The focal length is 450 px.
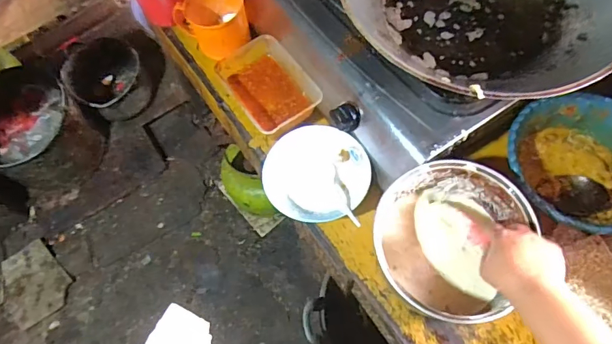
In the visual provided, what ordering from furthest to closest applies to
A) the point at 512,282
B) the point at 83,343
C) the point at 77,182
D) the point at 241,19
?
the point at 77,182, the point at 83,343, the point at 241,19, the point at 512,282

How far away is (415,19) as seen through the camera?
0.66m

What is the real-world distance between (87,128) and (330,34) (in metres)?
1.01

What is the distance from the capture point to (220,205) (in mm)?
1453

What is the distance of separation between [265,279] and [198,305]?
8.53 inches

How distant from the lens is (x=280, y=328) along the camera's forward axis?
124.9 centimetres

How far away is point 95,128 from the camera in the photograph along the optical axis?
142.7cm

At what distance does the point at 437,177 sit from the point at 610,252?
0.27 meters

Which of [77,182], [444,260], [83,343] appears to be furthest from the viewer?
[77,182]

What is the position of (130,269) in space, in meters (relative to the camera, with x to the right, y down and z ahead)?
(-0.544, 0.302, 1.376)

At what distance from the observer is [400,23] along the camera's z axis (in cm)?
65.4

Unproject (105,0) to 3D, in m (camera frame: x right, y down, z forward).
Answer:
(-0.742, -0.635, 1.639)

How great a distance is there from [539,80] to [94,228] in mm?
1303

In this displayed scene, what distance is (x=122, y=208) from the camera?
1439 millimetres

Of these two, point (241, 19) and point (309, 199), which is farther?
point (241, 19)

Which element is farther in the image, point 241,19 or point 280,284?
point 280,284

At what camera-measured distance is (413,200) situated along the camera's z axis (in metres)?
0.67

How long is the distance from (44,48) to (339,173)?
151.1 cm

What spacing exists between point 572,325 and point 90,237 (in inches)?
53.21

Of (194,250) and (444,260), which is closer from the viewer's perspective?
(444,260)

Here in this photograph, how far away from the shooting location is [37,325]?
4.185 ft

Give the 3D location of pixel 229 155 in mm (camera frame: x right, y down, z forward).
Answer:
(-212, -47, 1240)

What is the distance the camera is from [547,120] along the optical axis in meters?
0.72
